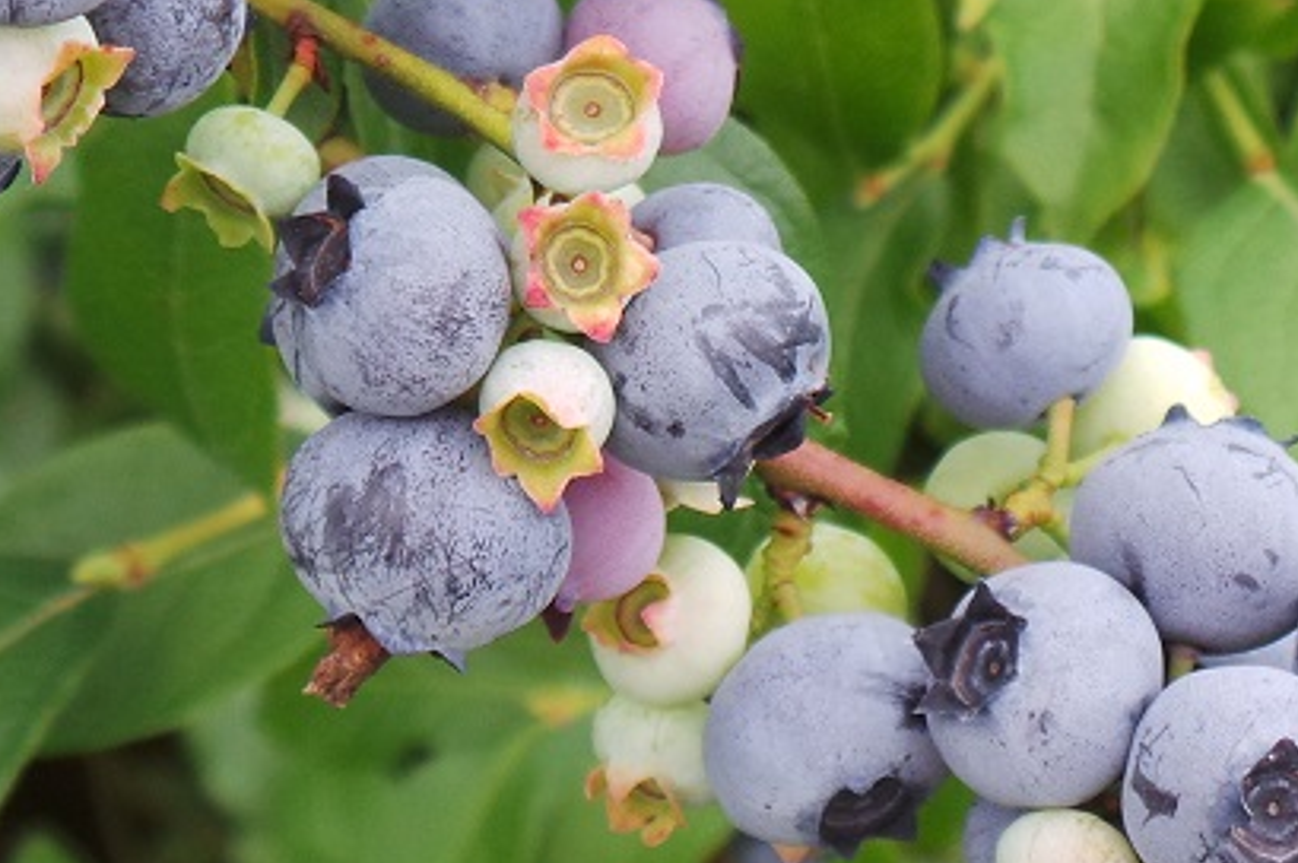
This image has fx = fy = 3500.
[request] Would a 1.5 inches slot accommodate the blueberry at pixel <417, 534> widthwise? Reply YES or NO.
[reply] YES
[request] Tell me the distance between the camera and the blueberry at pixel <417, 534>. Write numbers in words.
[reply] Eight inches
